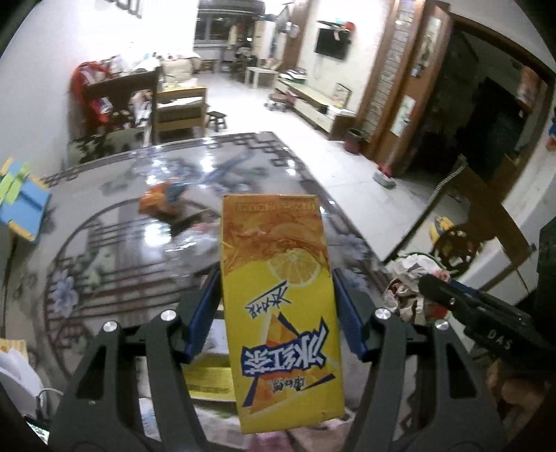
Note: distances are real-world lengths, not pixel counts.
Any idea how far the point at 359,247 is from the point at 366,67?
2.81 m

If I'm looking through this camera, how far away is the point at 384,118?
2.05 m

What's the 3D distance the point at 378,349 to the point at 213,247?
0.28 m

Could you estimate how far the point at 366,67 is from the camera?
2.09 m

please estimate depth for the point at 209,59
4.47 m

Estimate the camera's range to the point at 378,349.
0.06 m

